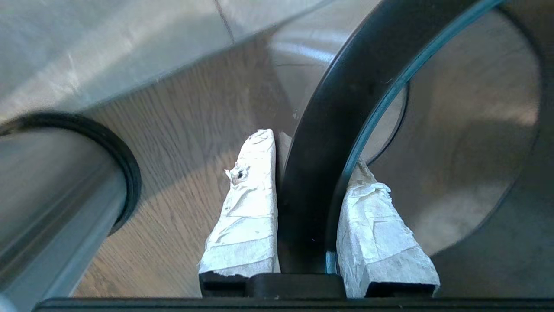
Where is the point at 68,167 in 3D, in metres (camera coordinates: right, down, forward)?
(-0.268, 0.011, 0.356)

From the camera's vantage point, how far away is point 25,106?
427mm

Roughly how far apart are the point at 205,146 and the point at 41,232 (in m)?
0.285

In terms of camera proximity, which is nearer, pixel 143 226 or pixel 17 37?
pixel 17 37

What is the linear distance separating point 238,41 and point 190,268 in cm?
45.2

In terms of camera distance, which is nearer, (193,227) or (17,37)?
(17,37)

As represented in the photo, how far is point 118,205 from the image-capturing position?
1.491 ft

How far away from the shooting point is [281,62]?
52.0 centimetres

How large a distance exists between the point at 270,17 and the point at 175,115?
0.243m

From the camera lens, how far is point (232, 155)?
1.756ft

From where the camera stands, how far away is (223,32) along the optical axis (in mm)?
479

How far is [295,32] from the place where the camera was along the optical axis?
51.1cm

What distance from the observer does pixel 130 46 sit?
1.462 ft

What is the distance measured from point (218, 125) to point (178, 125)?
7.0 centimetres

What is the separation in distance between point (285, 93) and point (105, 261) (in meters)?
0.462

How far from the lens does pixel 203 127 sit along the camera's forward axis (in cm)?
50.9

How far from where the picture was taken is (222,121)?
0.516 m

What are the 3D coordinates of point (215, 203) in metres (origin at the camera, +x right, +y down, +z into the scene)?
(-0.122, 0.088, 0.551)

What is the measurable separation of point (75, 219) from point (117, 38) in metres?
0.287

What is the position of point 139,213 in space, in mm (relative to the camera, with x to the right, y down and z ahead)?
(-254, 100, 514)
